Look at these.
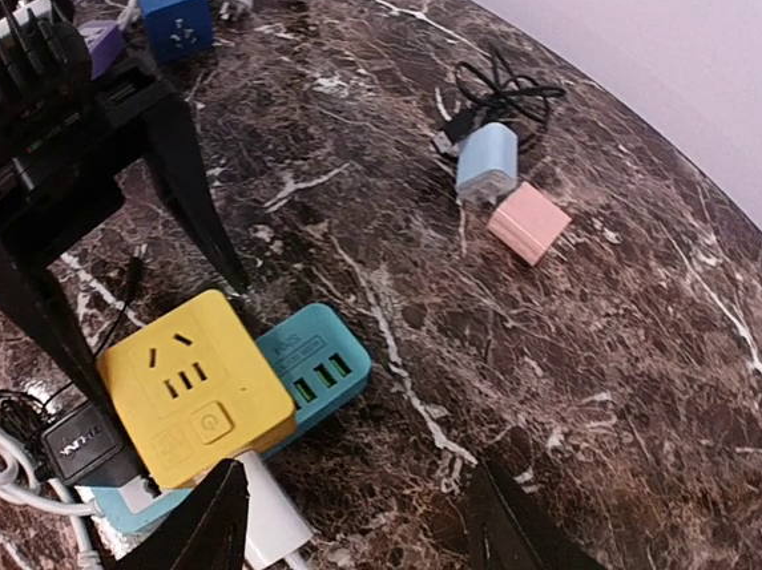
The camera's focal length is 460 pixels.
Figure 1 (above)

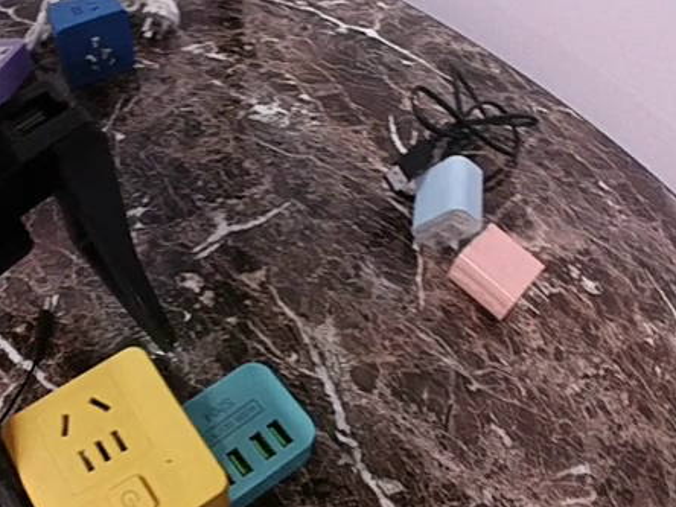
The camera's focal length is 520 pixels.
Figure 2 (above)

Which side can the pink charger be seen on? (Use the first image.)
right
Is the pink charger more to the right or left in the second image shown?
right
